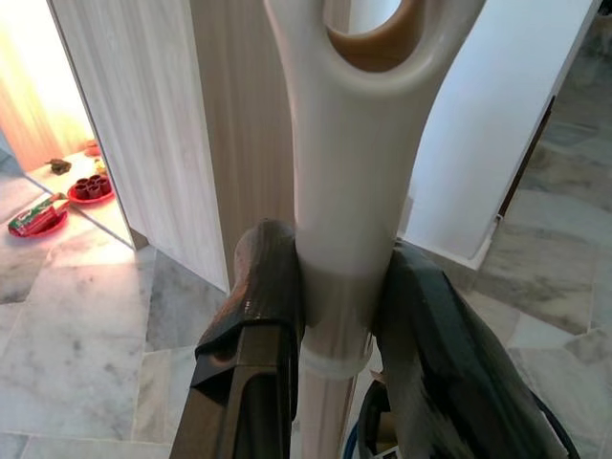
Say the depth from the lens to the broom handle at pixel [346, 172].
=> Approximately 65 millimeters
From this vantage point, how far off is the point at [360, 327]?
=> Approximately 94 millimeters
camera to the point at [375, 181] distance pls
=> Approximately 67 millimeters
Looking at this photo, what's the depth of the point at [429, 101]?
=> Approximately 63 millimeters
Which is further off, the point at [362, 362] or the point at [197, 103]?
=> The point at [197, 103]
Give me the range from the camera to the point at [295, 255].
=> Approximately 85 millimeters
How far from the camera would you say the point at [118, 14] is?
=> Approximately 648 millimeters
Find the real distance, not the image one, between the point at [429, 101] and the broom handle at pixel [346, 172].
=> Approximately 17 millimeters
